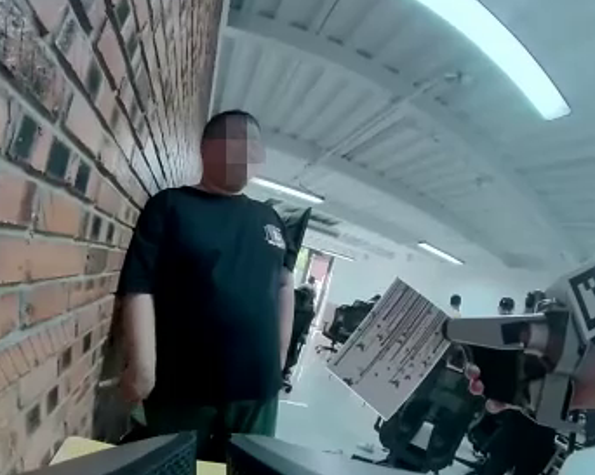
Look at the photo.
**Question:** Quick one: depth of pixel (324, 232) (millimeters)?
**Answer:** 4862 mm

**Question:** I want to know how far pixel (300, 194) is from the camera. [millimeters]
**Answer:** 3927 mm

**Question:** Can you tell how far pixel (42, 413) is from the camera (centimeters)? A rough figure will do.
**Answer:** 21 cm

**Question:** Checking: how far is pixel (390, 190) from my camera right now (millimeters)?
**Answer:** 3882 mm

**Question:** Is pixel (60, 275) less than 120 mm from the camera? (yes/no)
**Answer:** no

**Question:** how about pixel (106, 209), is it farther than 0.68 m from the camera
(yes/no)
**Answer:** no

